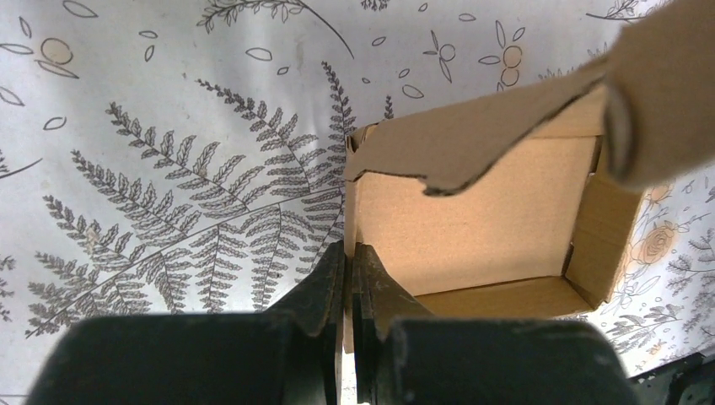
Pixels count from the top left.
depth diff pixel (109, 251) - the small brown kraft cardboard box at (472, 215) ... -39 millimetres
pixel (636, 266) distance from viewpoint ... 228 millimetres
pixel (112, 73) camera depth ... 113 millimetres
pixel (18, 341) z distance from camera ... 130 millimetres
